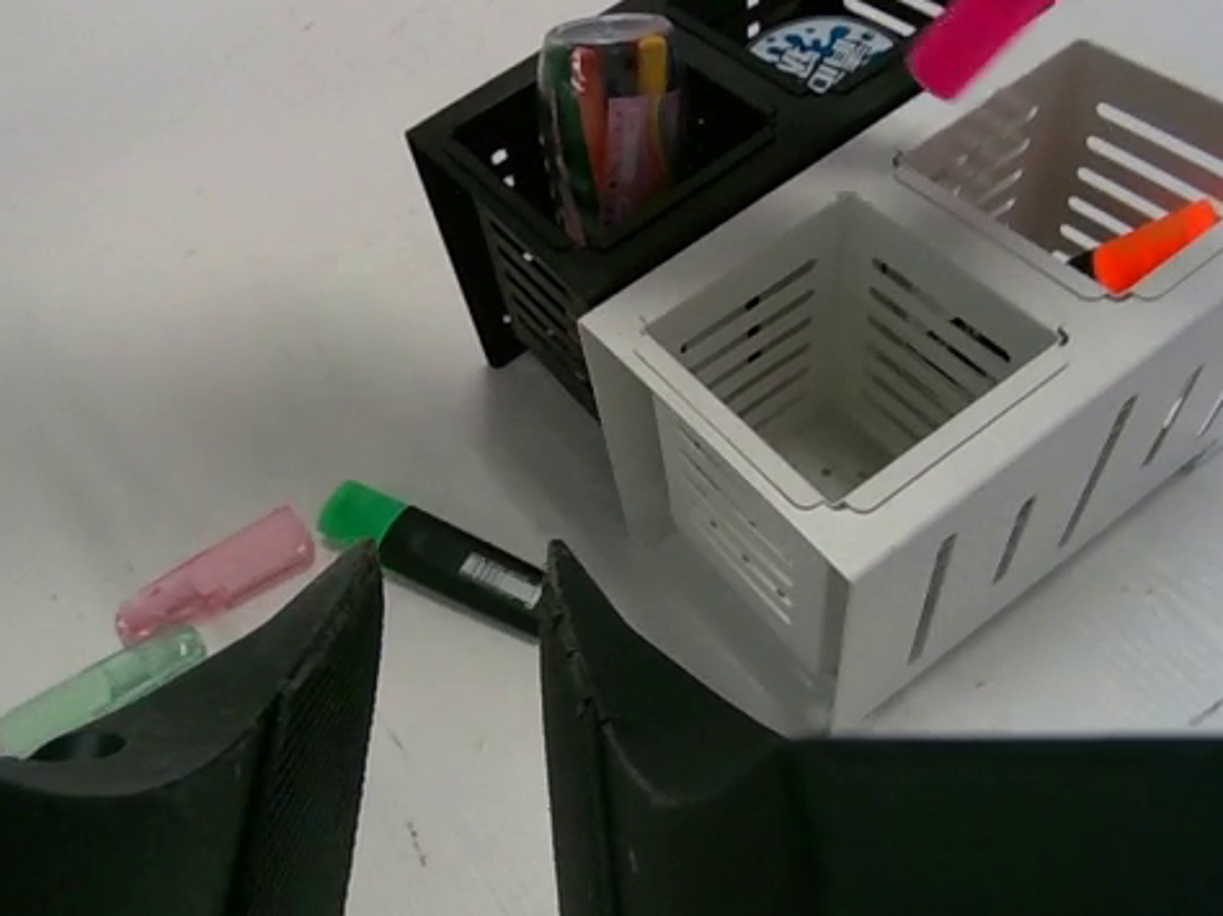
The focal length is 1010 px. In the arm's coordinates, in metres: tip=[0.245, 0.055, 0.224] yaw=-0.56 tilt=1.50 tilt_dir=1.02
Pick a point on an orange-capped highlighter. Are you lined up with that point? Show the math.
Orange-capped highlighter: at (1152, 238)
Where the gripper would land if lowered straight down: (612, 883)
Error right in the picture ≈ 0.181 m
Error up in the picture ≈ 0.150 m
Picture right, in the arm's axes = (cos(yaw), sin(yaw)) = (cos(-0.56), sin(-0.56)) = (0.847, -0.531)
Picture up, in the arm's axes = (-sin(yaw), cos(yaw)) = (0.531, 0.847)
Move = error right × picture right + error up × picture up = 0.181 × (0.847, -0.531) + 0.150 × (0.531, 0.847) = (0.233, 0.031) m
Target = tip + move = (0.245, 0.055) + (0.233, 0.031) = (0.478, 0.086) m
Distance to move = √(0.233² + 0.031²) = 0.235 m
Lined up (within 0.02 m)? 0.235 ≥ 0.02, so no
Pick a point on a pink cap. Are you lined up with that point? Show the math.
Pink cap: at (274, 548)
Where the gripper would land if lowered straight down: (612, 883)
Error right in the picture ≈ -0.127 m
Error up in the picture ≈ 0.131 m
Picture right, in the arm's axes = (cos(yaw), sin(yaw)) = (cos(-0.56), sin(-0.56)) = (0.847, -0.531)
Picture up, in the arm's axes = (-sin(yaw), cos(yaw)) = (0.531, 0.847)
Move = error right × picture right + error up × picture up = -0.127 × (0.847, -0.531) + 0.131 × (0.531, 0.847) = (-0.038, 0.178) m
Target = tip + move = (0.245, 0.055) + (-0.038, 0.178) = (0.207, 0.233) m
Distance to move = √((-0.038)² + 0.178²) = 0.182 m
Lined up (within 0.02 m)? 0.182 ≥ 0.02, so no
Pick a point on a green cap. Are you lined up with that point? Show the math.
Green cap: at (359, 514)
Where the gripper would land if lowered straight down: (612, 883)
Error right in the picture ≈ -0.089 m
Error up in the picture ≈ 0.139 m
Picture right, in the arm's axes = (cos(yaw), sin(yaw)) = (cos(-0.56), sin(-0.56)) = (0.847, -0.531)
Picture up, in the arm's axes = (-sin(yaw), cos(yaw)) = (0.531, 0.847)
Move = error right × picture right + error up × picture up = -0.089 × (0.847, -0.531) + 0.139 × (0.531, 0.847) = (-0.002, 0.165) m
Target = tip + move = (0.245, 0.055) + (-0.002, 0.165) = (0.243, 0.220) m
Distance to move = √((-0.002)² + 0.165²) = 0.165 m
Lined up (within 0.02 m)? 0.165 ≥ 0.02, so no
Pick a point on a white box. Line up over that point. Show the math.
White box: at (875, 398)
Where the gripper would land if lowered straight down: (612, 883)
Error right in the picture ≈ 0.104 m
Error up in the picture ≈ 0.139 m
Picture right, in the arm's axes = (cos(yaw), sin(yaw)) = (cos(-0.56), sin(-0.56)) = (0.847, -0.531)
Picture up, in the arm's axes = (-sin(yaw), cos(yaw)) = (0.531, 0.847)
Move = error right × picture right + error up × picture up = 0.104 × (0.847, -0.531) + 0.139 × (0.531, 0.847) = (0.162, 0.063) m
Target = tip + move = (0.245, 0.055) + (0.162, 0.063) = (0.407, 0.118) m
Distance to move = √(0.162² + 0.063²) = 0.174 m
Lined up to begin with (within 0.02 m)? 0.174 ≥ 0.02, so no
